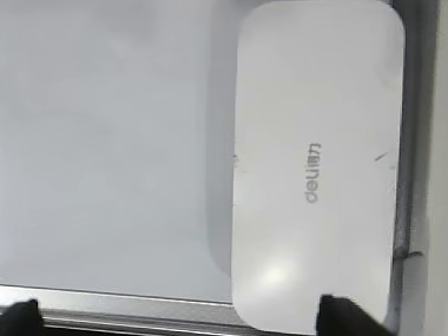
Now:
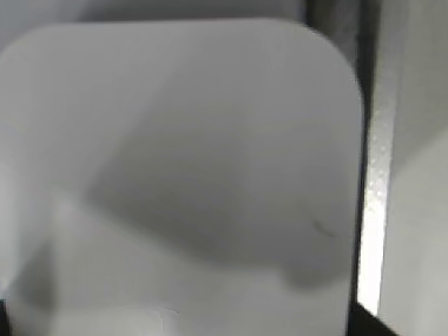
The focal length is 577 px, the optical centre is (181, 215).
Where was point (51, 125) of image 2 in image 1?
[280, 41]
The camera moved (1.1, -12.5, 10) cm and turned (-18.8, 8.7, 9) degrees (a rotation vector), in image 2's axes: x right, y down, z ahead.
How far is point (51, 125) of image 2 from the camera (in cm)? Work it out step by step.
Match in image 1: (280, 41)
Lens distortion: small
Without the rotation = (280, 41) rotated by (18.8, -8.7, -9) degrees = (151, -203)
Shift in y = -203 − 125 = -328 px
Pixels from centre = -203 − 215 = -418 px
Depth = (focal length × move down − pixels from centre × move ahead) / shift = (577 × (-12.5) − (-418) × 10) / (-328) = (-7212.5 − (-4180)) / (-328) = -3032.5 / (-328) = 9.2 cm
